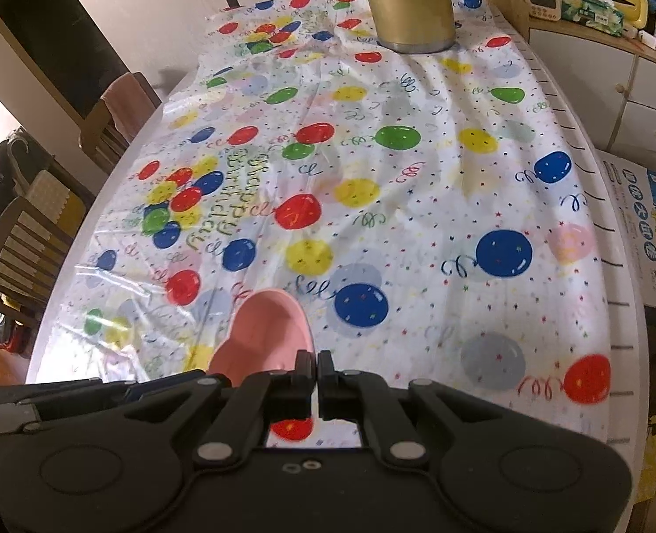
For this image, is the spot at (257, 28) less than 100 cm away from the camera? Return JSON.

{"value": true}

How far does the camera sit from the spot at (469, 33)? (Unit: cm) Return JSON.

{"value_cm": 43.3}

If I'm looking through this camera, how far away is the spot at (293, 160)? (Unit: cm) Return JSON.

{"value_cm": 37.0}

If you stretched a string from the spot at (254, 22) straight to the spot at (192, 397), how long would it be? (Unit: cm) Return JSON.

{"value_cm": 84.1}

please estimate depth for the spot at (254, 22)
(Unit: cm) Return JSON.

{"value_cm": 61.7}

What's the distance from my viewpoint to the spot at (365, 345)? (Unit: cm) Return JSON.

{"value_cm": 24.7}

